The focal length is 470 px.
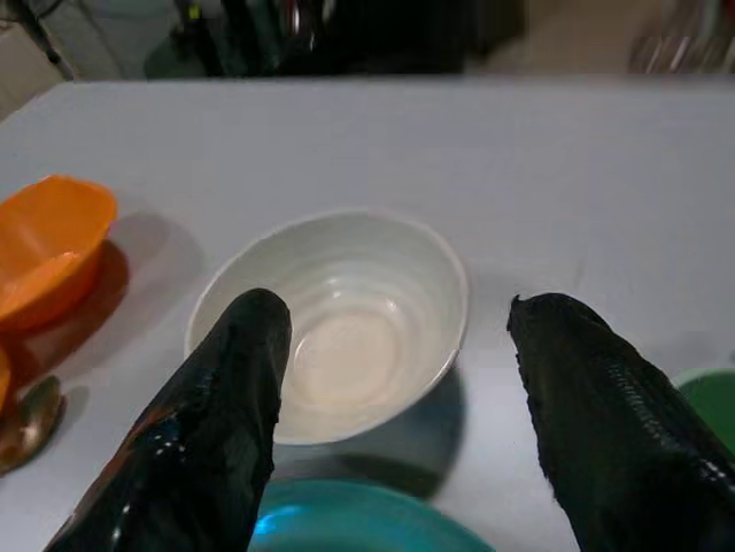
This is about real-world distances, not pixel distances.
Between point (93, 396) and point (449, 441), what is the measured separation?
227 millimetres

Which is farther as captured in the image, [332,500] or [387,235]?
[387,235]

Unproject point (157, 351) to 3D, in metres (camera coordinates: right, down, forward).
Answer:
(-0.140, 0.053, 0.310)

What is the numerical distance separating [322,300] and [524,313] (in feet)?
0.702

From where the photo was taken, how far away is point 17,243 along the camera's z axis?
1.274 ft

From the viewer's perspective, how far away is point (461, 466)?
0.229m

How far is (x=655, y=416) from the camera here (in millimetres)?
60

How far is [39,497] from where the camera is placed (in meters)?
0.261

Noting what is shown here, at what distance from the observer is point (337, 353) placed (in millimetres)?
278

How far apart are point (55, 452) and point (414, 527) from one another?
0.221 metres

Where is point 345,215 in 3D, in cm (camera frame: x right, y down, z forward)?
(-1.4, -3.4, 28.6)

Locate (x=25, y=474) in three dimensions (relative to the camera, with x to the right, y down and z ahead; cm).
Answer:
(-20.0, 11.8, 27.1)

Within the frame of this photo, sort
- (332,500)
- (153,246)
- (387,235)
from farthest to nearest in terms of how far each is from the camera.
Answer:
(153,246), (387,235), (332,500)

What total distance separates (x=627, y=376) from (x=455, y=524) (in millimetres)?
157

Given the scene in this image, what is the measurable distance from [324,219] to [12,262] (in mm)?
288

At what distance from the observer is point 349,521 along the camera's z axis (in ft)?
0.668

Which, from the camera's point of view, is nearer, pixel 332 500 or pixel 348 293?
pixel 332 500

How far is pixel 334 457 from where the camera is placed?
0.246 m

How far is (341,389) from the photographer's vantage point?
26.3 centimetres

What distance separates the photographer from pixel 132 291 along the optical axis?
35.7cm

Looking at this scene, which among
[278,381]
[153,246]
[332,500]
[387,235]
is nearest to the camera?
[278,381]

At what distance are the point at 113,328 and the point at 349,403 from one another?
0.632 ft

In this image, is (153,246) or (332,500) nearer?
(332,500)
